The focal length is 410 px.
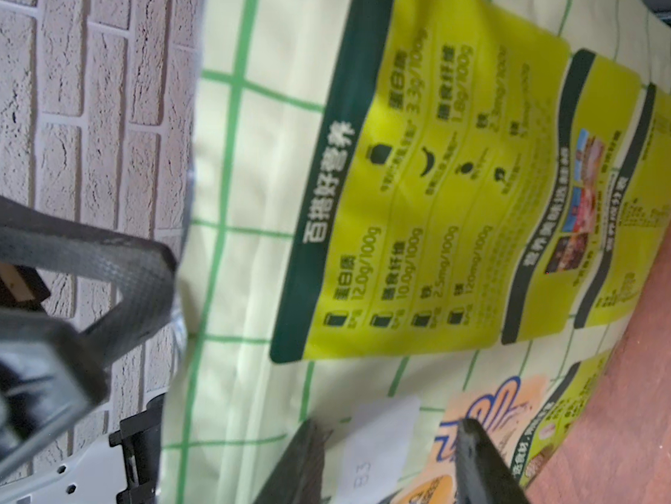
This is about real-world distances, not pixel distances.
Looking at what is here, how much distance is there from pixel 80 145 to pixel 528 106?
0.63m

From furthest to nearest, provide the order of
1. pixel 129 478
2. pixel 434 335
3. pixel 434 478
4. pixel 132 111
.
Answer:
pixel 132 111, pixel 129 478, pixel 434 478, pixel 434 335

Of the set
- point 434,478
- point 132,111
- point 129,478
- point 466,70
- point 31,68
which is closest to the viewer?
point 466,70

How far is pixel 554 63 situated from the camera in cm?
8.8

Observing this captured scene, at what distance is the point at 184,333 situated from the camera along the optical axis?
7.7 cm

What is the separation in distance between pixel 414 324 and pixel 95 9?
62.8 centimetres

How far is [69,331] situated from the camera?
0.266ft

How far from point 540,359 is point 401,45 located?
0.361ft

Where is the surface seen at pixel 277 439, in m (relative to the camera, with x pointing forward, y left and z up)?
(0.090, 0.011, -0.035)

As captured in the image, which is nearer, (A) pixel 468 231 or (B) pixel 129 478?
(A) pixel 468 231

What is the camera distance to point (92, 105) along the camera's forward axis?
575 mm

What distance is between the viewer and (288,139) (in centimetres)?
6.8

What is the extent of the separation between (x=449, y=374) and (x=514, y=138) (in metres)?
0.06

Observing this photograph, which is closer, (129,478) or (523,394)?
(523,394)

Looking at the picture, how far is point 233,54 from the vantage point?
0.199ft

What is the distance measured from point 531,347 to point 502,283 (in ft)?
0.11

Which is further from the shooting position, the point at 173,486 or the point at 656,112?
the point at 656,112

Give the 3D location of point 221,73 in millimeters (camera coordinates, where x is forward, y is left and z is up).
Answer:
(62, 16, 25)

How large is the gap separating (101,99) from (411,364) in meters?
0.62

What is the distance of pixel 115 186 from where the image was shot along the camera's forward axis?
62.3 centimetres

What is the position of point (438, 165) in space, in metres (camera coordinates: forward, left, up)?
(0.081, -0.022, 0.017)

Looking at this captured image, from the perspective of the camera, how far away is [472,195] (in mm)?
89

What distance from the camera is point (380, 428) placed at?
0.11 m
